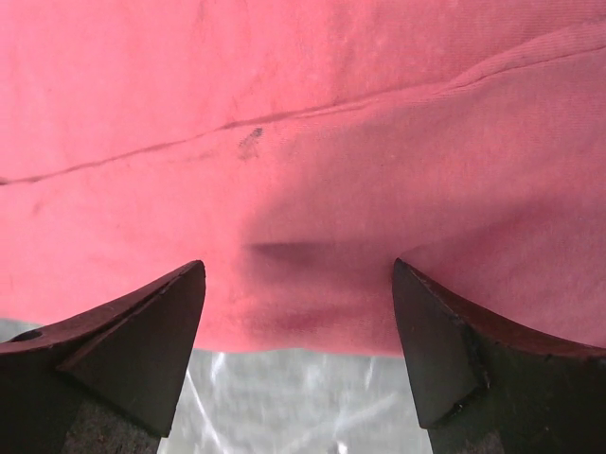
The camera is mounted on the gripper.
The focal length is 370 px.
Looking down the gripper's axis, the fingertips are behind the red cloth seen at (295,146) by 35 millimeters.
